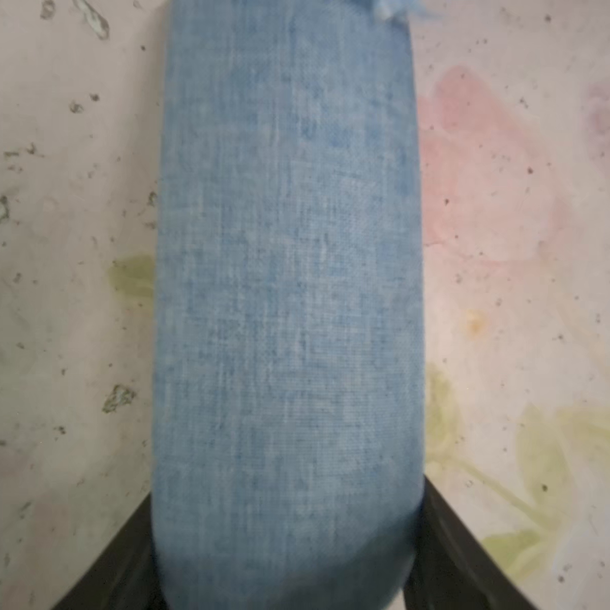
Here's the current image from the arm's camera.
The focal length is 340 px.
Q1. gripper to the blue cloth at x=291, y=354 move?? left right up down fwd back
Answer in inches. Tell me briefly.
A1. 0.0 inches right, 1.9 inches up and 0.2 inches back, gripper frame.

